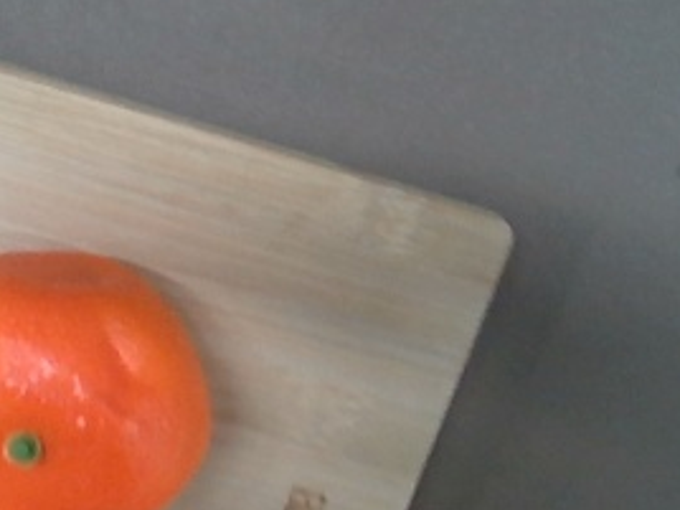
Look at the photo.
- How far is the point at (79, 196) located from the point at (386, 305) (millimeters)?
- 84 mm.
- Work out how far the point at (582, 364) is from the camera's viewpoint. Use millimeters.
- 284 mm.
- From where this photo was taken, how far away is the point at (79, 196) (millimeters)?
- 246 mm.
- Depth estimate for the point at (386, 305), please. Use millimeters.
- 260 mm.
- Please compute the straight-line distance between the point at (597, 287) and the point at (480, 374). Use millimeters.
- 38 mm.
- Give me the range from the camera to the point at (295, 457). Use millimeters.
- 266 mm.
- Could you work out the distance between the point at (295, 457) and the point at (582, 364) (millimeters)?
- 83 mm.
